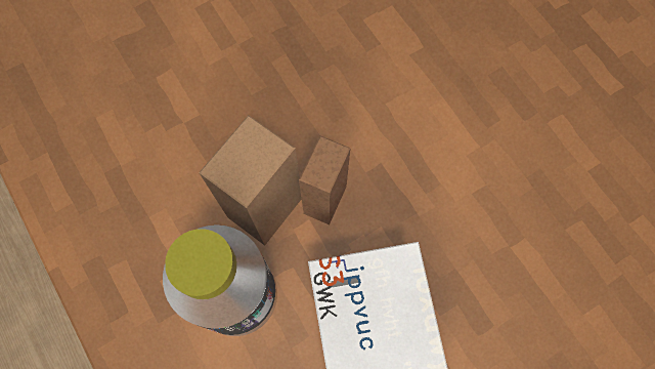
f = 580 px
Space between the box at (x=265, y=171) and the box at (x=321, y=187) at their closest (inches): 0.2 inches
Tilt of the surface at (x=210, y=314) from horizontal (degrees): 61 deg
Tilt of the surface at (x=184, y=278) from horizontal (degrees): 0 deg
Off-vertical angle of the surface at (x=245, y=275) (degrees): 29 deg
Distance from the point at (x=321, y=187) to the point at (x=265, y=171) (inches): 1.4 inches
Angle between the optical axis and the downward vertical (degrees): 18 deg
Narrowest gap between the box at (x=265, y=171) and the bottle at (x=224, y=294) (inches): 0.4 inches
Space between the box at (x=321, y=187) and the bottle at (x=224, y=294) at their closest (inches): 1.6 inches
